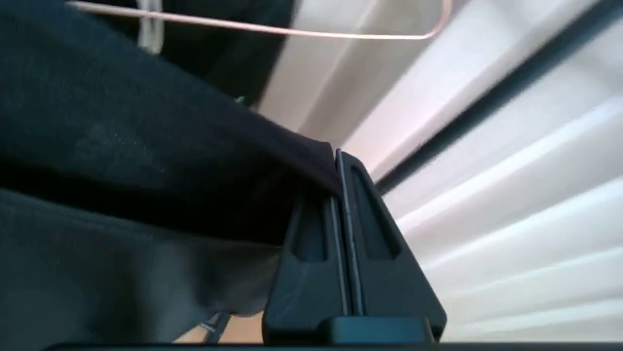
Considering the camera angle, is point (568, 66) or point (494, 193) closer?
point (568, 66)

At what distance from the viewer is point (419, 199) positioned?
0.741 m

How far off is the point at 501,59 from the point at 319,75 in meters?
0.301

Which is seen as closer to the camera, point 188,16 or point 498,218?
point 188,16

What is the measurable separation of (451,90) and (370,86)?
0.138 meters

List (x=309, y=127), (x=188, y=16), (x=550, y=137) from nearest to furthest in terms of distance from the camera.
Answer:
1. (x=188, y=16)
2. (x=550, y=137)
3. (x=309, y=127)

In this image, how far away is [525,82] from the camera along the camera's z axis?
0.772 ft

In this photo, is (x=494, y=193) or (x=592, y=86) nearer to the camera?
(x=592, y=86)

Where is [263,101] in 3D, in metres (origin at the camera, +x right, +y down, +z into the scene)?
(-0.111, -0.179, 0.737)

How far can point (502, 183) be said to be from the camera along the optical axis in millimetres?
600

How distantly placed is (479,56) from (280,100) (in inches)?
15.87

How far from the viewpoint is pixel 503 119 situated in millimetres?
506

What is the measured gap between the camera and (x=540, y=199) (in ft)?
1.910

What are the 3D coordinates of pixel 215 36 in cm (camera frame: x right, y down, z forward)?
(-12.5, -18.6, 40.9)

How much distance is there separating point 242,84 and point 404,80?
28.3 centimetres

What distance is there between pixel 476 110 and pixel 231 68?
36.6 cm

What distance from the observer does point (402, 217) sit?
0.810 metres

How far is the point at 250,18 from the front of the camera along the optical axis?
0.422 meters

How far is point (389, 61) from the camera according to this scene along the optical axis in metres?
0.521

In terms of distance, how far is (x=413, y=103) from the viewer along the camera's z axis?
22.23 inches

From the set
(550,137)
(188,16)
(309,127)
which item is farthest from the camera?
(309,127)

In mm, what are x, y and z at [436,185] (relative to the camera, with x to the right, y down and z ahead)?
(280, 17, 694)

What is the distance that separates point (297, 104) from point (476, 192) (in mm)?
420
